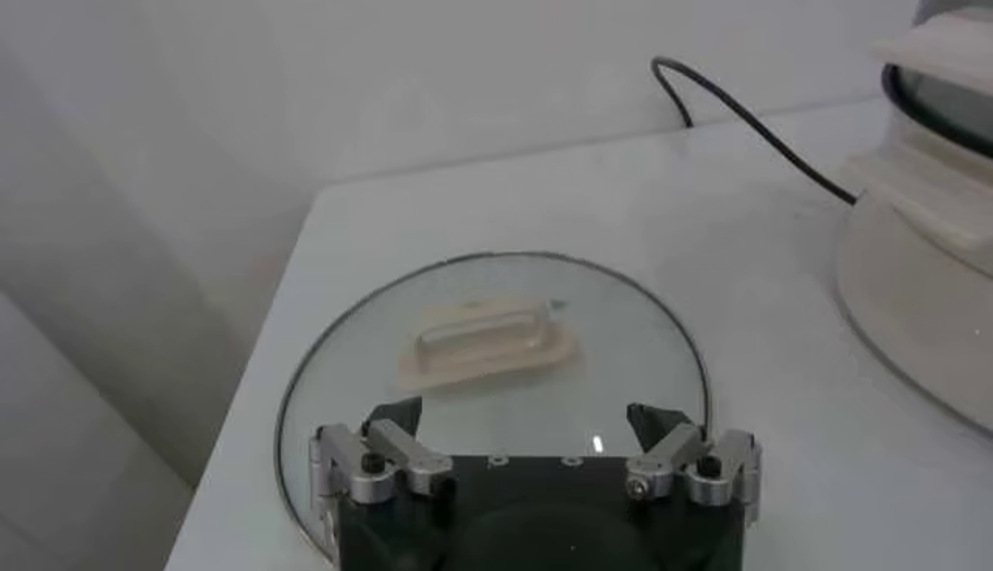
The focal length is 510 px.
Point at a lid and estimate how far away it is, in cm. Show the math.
Pixel: (515, 407)
Endpoints: (279, 425), (679, 322)
Apparent span = √((679 - 279)² + (425 - 322)²) = 413 px
Real span ≈ 28.3 cm
Distance from the camera = focal length × real span / apparent span = 510 × 28.3 / 413 = 34.9 cm
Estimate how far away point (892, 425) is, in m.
0.29
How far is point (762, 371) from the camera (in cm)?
32.8
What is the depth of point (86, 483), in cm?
54.7
